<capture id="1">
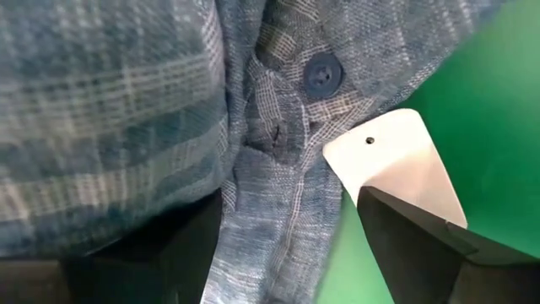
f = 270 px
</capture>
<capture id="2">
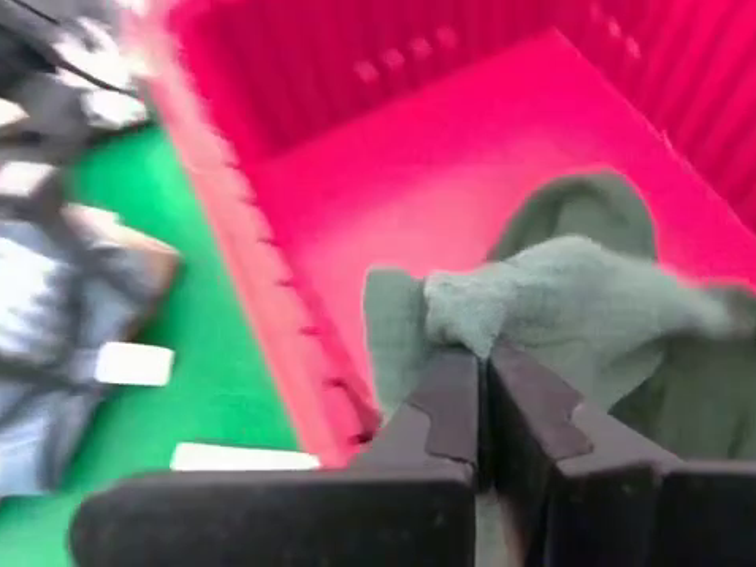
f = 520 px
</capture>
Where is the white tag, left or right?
left
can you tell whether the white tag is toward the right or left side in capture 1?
right
